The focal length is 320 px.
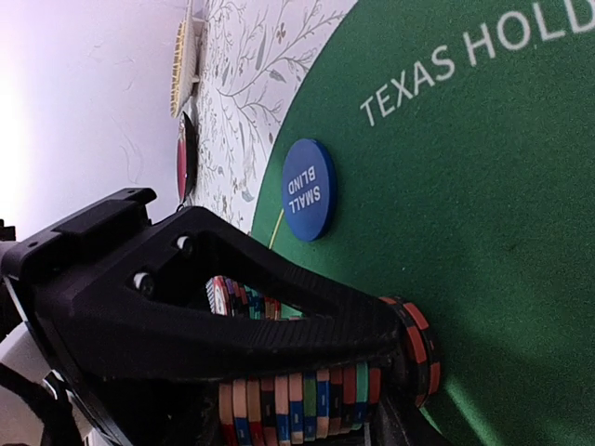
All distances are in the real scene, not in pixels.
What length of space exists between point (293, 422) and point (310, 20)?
17.0 centimetres

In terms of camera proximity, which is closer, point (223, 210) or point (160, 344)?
point (160, 344)

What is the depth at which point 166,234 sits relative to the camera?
9.1 cm

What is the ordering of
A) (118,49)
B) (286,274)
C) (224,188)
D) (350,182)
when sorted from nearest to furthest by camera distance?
1. (286,274)
2. (350,182)
3. (224,188)
4. (118,49)

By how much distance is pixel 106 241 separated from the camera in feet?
0.28

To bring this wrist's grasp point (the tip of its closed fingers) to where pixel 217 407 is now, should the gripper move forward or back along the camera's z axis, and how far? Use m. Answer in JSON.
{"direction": "back", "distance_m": 0.028}

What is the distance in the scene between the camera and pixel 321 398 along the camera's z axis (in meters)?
0.07

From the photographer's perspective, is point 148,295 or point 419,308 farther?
point 419,308

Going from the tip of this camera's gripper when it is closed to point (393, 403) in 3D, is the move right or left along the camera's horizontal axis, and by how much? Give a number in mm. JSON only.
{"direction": "right", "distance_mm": 21}

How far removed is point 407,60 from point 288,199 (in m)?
0.09

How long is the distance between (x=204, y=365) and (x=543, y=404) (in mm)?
81

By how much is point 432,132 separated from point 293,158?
83 mm

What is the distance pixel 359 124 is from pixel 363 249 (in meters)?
0.05

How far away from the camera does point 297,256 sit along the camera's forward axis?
0.540 feet

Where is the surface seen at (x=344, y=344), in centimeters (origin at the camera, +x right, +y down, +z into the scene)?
(1.0, 2.8, 6.8)

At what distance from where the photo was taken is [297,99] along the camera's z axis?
0.16 metres

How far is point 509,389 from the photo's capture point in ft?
0.20

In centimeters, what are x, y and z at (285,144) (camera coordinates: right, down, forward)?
(-0.7, -4.3, 17.2)

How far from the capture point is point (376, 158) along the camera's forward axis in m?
0.11

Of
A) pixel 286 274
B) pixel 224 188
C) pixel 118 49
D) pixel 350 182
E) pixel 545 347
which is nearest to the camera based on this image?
pixel 545 347

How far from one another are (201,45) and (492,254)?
20.37 inches

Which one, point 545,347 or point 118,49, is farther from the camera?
point 118,49

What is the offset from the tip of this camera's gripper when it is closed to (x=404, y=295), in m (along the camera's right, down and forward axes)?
(0.033, -0.028, 0.004)

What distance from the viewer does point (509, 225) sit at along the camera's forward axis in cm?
6.4

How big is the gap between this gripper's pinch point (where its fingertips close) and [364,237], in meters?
0.06

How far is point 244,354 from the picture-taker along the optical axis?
0.06m

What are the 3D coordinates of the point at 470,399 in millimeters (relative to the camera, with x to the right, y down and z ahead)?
(49, 50, 71)
